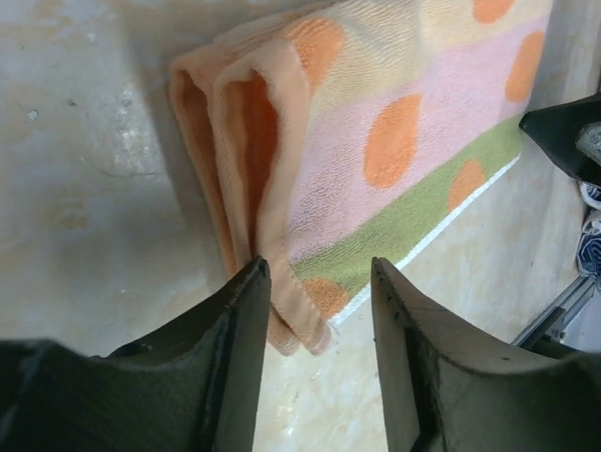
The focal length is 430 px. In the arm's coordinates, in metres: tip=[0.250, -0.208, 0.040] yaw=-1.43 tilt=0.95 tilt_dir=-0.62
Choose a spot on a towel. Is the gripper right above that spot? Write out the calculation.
Towel: pixel (348, 104)
Where the gripper would land: (291, 257)
Error right in the picture ≈ 0.019 m
Error up in the picture ≈ 0.055 m
Picture right, in the arm's axes = (cos(yaw), sin(yaw)) = (cos(-1.43), sin(-1.43)) = (0.140, -0.990)
Picture up, in the arm's axes = (-sin(yaw), cos(yaw)) = (0.990, 0.140)
Move = error right × picture right + error up × picture up = 0.019 × (0.140, -0.990) + 0.055 × (0.990, 0.140) = (0.057, -0.011) m
New position = tip + move = (0.250, -0.208) + (0.057, -0.011) = (0.307, -0.219) m
Length of the move = √(0.057² + (-0.011)²) = 0.058 m
Lined up (within 0.02 m)? 0.058 ≥ 0.02, so no
